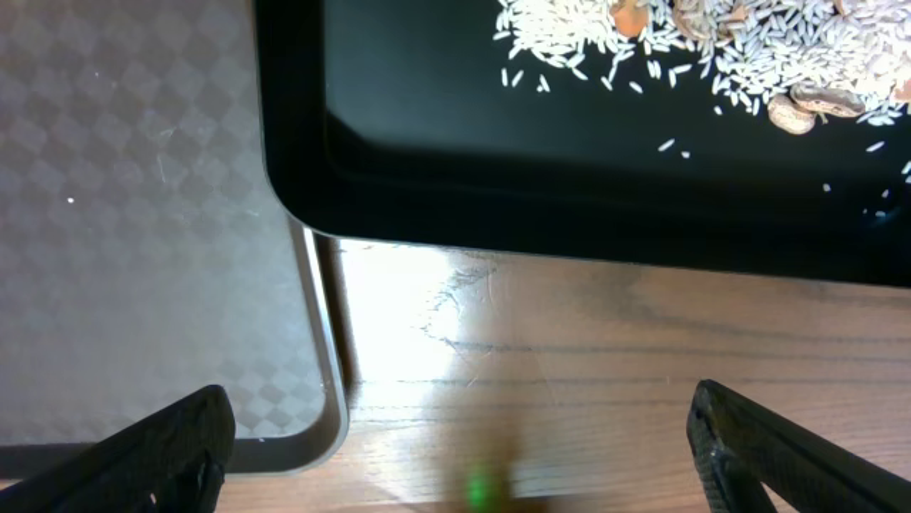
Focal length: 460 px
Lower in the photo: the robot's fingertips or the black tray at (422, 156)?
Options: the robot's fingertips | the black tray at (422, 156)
the robot's fingertips
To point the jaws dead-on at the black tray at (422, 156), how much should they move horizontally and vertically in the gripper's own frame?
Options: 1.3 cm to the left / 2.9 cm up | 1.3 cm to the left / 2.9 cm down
1.3 cm to the left / 2.9 cm up
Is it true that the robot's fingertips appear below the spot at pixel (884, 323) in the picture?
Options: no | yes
yes
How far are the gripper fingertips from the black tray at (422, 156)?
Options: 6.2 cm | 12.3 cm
12.3 cm
